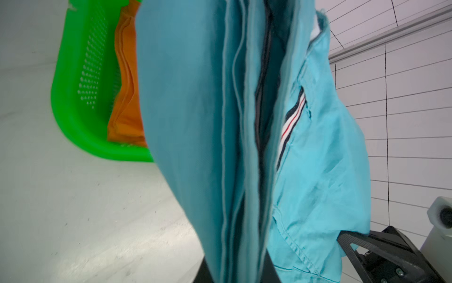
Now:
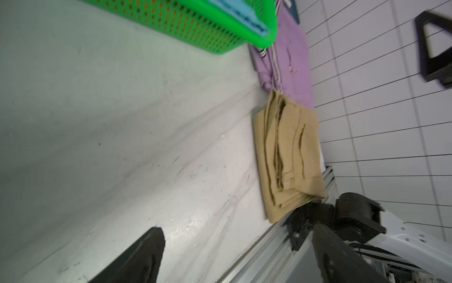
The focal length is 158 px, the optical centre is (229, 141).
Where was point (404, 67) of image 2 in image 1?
[379, 173]
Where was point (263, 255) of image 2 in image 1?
out of view
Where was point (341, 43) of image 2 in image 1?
hidden
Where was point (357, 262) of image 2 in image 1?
on the gripper
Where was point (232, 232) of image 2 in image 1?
hidden
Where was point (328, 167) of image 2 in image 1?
hidden
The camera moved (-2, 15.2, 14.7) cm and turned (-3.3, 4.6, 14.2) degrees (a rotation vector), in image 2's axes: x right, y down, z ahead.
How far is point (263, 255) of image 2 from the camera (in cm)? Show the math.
In image 1: out of view, so can't triangulate
Depth by eye: about 30.1 cm
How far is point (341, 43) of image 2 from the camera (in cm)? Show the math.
In image 1: hidden, so can't triangulate
Depth by eye: about 56.3 cm
